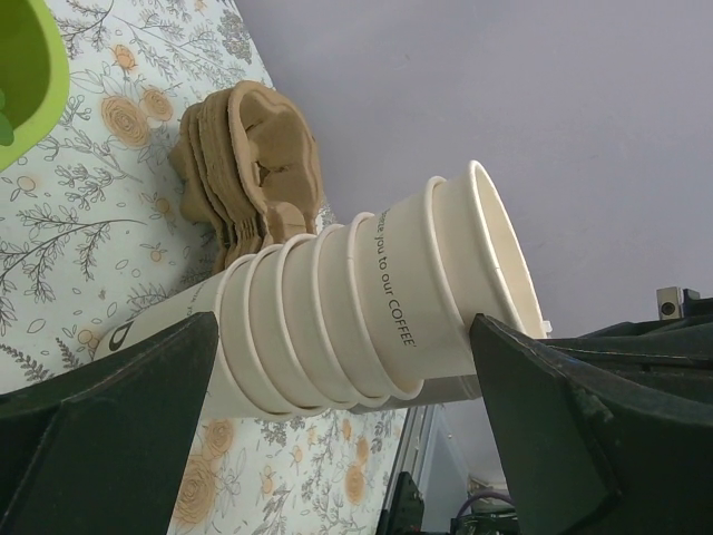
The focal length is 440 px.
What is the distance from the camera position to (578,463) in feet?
0.27

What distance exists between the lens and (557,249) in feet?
1.84

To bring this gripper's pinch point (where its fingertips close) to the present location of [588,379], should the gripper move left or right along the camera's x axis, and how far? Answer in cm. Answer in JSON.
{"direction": "right", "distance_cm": 5.1}

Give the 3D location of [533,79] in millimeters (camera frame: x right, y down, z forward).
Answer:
(207, -214, 484)

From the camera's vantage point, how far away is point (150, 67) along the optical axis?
35.6 centimetres

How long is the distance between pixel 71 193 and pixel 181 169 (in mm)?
92

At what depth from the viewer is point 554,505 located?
0.09m

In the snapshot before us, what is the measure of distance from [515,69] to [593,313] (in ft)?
1.09

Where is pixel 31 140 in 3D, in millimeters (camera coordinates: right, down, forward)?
(-129, -53, 176)

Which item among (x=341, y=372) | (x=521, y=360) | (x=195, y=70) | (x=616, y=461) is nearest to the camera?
(x=616, y=461)

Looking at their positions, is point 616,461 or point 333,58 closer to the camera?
point 616,461

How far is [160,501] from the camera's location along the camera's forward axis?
0.11m

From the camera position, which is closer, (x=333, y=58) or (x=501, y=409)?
(x=501, y=409)

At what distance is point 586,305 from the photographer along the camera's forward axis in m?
0.58

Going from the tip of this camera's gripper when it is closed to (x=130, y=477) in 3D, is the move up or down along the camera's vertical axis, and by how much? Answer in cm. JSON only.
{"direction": "down", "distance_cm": 2.6}

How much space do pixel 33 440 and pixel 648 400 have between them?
0.10 m

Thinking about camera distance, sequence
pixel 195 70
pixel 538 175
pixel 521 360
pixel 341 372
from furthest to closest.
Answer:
pixel 538 175, pixel 195 70, pixel 341 372, pixel 521 360

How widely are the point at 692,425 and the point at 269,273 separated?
0.502ft

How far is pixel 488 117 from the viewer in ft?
1.69

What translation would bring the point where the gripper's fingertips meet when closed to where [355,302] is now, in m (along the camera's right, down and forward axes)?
(0.004, -0.007, 0.012)

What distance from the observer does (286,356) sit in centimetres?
17.6

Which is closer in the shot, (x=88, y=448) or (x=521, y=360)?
(x=88, y=448)

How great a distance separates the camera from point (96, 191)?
0.29 m

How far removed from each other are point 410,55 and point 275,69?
0.562 ft

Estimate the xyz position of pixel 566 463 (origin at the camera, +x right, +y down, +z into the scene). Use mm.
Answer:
(44, 38, 86)

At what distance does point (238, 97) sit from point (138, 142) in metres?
0.09

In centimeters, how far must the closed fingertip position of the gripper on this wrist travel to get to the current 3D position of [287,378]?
4.7
